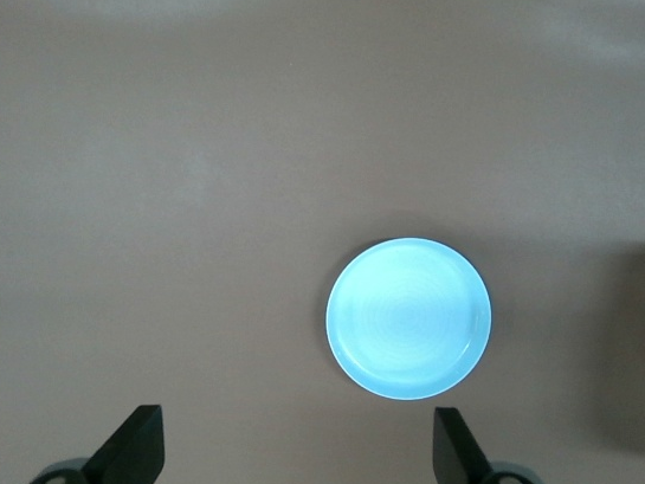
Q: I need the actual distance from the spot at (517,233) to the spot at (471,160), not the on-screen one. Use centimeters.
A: Estimated: 9.9 centimeters.
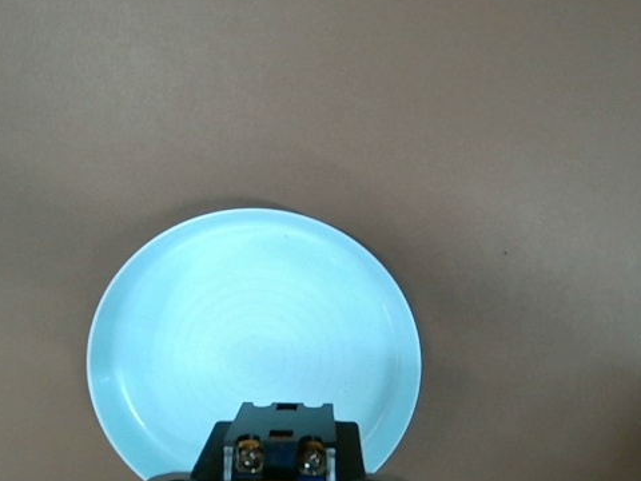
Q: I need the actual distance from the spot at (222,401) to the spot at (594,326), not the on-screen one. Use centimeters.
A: Estimated: 22.9 centimeters.
